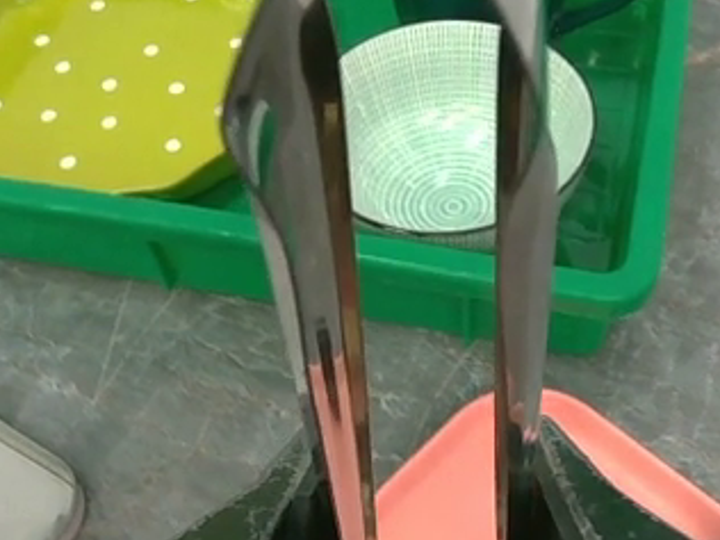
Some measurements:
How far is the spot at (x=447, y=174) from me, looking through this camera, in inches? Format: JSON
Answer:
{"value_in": 14.3}
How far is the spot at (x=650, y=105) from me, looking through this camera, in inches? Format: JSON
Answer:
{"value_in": 12.8}
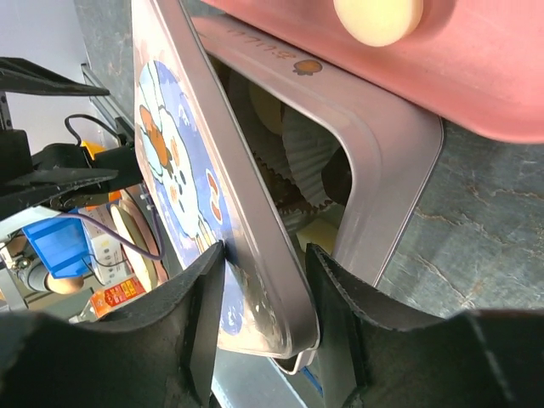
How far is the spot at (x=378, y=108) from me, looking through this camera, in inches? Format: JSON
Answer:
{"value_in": 4.9}
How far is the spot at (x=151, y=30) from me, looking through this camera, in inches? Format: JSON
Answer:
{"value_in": 6.0}
